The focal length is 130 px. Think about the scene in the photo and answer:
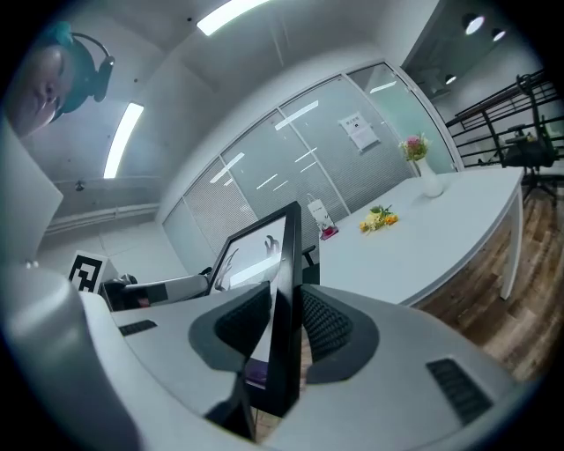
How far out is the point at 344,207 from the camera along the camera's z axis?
1.560m

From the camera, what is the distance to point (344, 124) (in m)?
1.368

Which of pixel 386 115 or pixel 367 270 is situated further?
pixel 386 115

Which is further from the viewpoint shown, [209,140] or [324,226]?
[209,140]

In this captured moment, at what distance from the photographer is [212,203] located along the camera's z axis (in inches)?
77.79

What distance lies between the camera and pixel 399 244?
15.49 inches

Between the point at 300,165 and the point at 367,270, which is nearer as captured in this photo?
the point at 367,270

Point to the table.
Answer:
[441,238]

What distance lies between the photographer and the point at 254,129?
163.3cm

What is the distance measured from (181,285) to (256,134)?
201.1 centimetres

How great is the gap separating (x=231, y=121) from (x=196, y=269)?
2812 mm

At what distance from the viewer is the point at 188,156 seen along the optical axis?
6.378 feet

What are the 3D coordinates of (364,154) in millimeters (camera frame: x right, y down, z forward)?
(980, -821, 1385)

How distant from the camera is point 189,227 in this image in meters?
2.194

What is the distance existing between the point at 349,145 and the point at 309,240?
130.7 centimetres

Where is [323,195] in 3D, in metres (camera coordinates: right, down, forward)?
(0.490, -0.328, 1.594)

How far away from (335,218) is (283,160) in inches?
38.94

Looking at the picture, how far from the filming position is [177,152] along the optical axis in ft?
6.407
